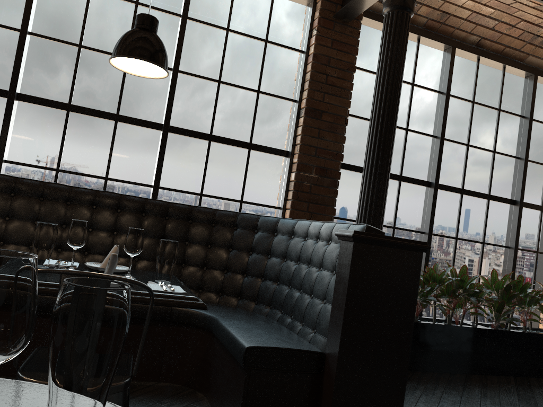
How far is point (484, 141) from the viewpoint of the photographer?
215 inches

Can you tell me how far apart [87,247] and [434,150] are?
3731 millimetres

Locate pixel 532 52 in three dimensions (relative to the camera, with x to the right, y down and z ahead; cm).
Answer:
(301, -174, 544)

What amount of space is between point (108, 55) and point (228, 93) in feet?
3.61

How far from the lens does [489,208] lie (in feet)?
17.9

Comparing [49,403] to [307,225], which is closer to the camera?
[49,403]

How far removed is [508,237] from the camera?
556 cm

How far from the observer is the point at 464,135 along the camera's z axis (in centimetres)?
536

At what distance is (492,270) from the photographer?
5.04 m

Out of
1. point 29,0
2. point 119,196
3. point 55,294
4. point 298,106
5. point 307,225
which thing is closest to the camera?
point 55,294

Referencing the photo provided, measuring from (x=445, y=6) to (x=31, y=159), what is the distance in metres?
4.23

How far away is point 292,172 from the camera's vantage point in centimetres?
455

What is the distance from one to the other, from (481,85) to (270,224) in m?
3.44

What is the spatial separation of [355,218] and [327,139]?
0.90m

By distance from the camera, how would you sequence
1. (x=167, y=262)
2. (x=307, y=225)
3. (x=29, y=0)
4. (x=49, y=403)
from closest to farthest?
(x=49, y=403) → (x=167, y=262) → (x=307, y=225) → (x=29, y=0)

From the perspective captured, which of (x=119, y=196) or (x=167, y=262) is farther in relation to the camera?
(x=119, y=196)

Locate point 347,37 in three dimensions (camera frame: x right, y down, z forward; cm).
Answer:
(74, -163, 463)

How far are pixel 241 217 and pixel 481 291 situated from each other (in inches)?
103

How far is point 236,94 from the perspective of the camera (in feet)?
14.6

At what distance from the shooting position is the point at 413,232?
201 inches

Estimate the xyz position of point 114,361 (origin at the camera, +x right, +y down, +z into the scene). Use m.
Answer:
(-0.22, 0.22, 0.65)

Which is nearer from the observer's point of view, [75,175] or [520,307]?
[75,175]

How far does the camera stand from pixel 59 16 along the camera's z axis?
155 inches
